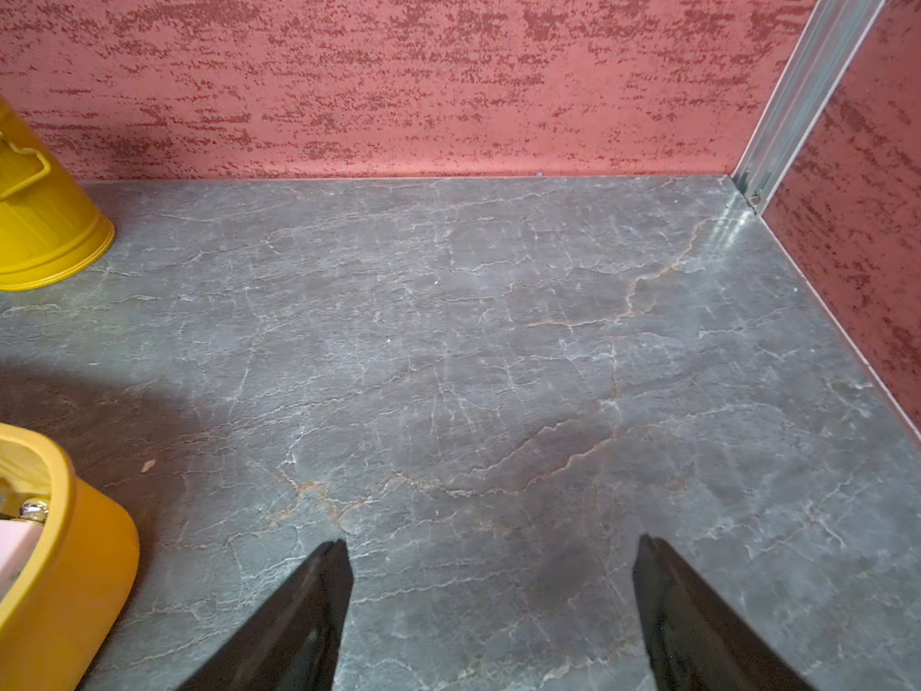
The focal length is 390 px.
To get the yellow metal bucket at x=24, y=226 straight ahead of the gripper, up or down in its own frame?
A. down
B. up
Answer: B
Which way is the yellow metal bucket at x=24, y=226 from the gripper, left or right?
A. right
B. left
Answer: B
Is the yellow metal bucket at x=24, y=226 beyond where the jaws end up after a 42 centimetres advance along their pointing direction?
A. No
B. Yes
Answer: A
